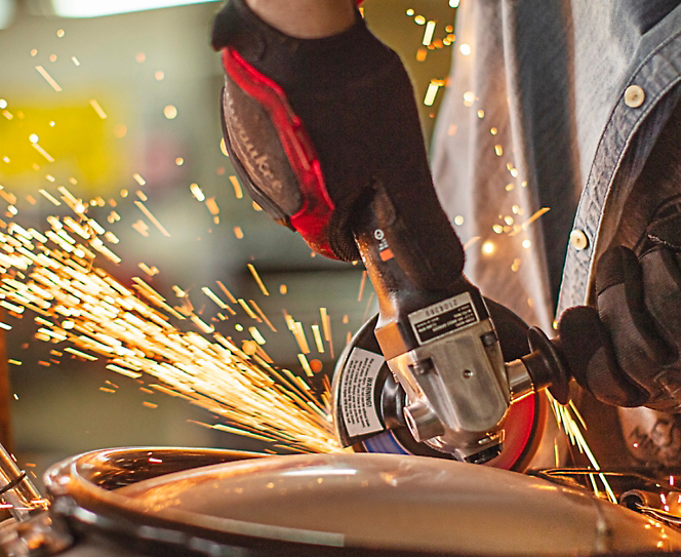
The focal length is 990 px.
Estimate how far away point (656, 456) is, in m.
0.593
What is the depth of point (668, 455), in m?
0.585
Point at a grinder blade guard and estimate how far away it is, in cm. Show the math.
Position in the image: (388, 400)
Endpoints: (332, 396), (548, 406)
Span in the image = sqrt((548 - 332)^2 + (406 - 396)^2) = 216 px
True span: about 13.0 cm
Depth = focal length * true span / span in the image = 990 * 13.0 / 216 = 59.6 cm
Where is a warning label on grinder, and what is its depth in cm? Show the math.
Position in the image: (360, 392)
Endpoints: (358, 434), (362, 349)
Span in the image = sqrt((362 - 358)^2 + (434 - 349)^2) = 85 px
True span: about 5.2 cm
Depth = focal length * true span / span in the image = 990 * 5.2 / 85 = 60.6 cm
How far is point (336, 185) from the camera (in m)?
0.496
